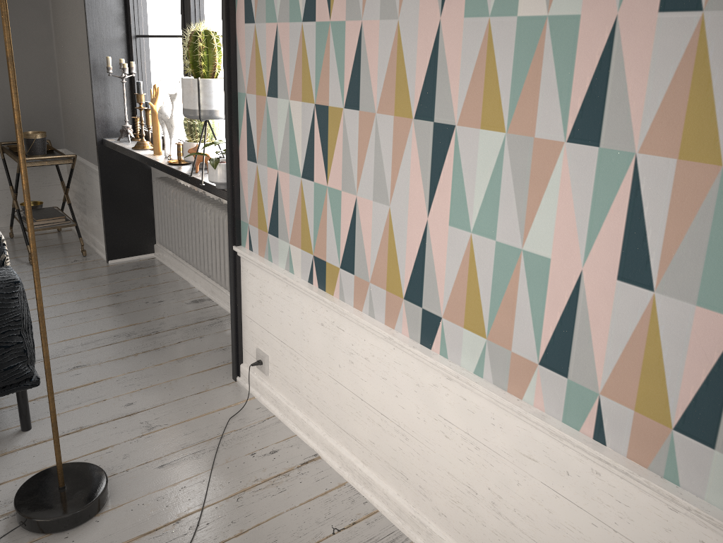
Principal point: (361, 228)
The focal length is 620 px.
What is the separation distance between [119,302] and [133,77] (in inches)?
53.5

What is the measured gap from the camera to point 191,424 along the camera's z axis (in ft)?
7.63

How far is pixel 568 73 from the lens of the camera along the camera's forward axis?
4.00ft

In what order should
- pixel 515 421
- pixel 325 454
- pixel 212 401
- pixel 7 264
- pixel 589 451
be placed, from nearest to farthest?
pixel 589 451, pixel 515 421, pixel 325 454, pixel 7 264, pixel 212 401

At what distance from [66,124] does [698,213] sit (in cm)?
438

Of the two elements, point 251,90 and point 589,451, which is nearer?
point 589,451

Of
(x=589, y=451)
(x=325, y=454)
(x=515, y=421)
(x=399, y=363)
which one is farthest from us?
(x=325, y=454)

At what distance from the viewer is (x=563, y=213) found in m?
1.28

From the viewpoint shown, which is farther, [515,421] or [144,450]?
[144,450]

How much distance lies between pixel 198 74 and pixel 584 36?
1767 mm

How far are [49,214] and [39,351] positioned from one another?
1547mm

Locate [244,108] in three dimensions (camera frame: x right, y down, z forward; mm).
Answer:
(-429, -441, 2296)

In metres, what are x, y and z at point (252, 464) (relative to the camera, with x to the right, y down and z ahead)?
(-0.37, 0.79, 2.10)

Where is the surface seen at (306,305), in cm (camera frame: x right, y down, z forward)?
(-19, 26, 214)

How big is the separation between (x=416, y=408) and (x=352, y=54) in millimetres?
1001

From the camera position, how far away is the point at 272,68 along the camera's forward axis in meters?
2.10

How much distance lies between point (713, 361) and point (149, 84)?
11.7 feet

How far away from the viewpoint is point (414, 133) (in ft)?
5.22

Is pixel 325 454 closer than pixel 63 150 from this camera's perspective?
Yes

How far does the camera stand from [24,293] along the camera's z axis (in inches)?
85.3

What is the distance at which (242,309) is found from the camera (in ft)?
8.37

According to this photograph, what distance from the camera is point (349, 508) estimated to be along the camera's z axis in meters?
1.92

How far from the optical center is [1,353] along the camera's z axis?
2083 millimetres
